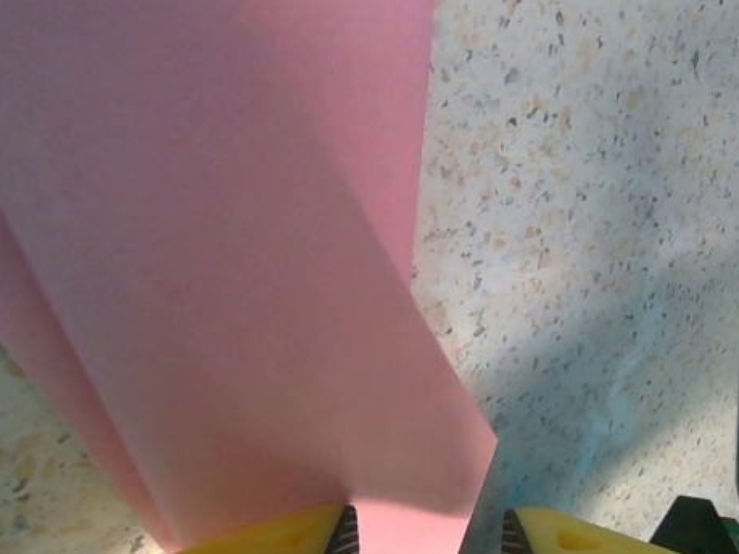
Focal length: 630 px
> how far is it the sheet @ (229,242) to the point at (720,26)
Roughly 138 mm.
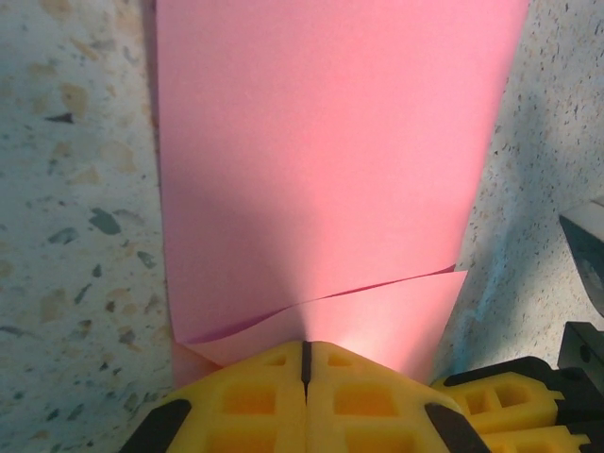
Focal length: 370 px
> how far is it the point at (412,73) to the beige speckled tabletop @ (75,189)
Roughly 78 mm.
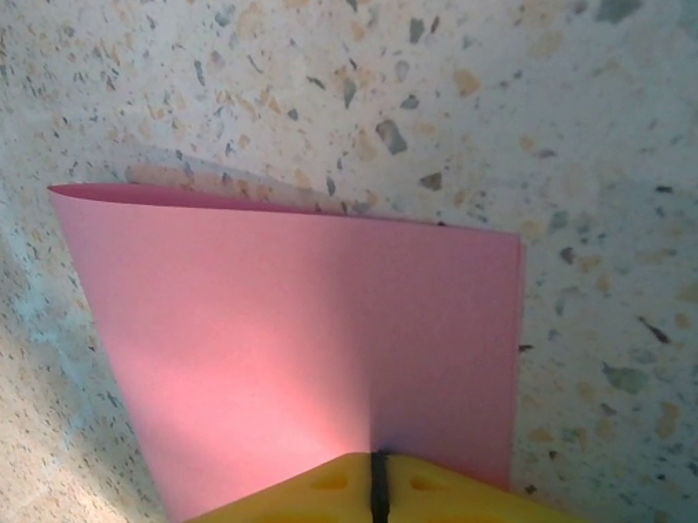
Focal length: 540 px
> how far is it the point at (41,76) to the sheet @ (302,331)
Roughly 78 mm.
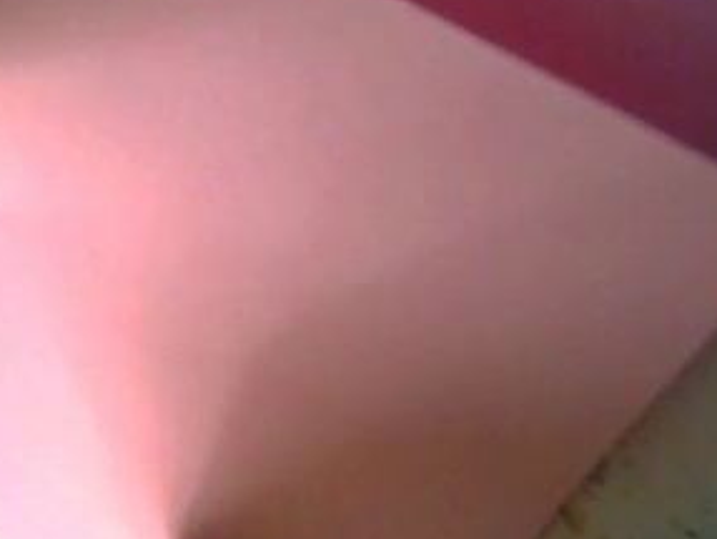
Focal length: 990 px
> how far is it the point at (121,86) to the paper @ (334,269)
Roughly 22 mm.
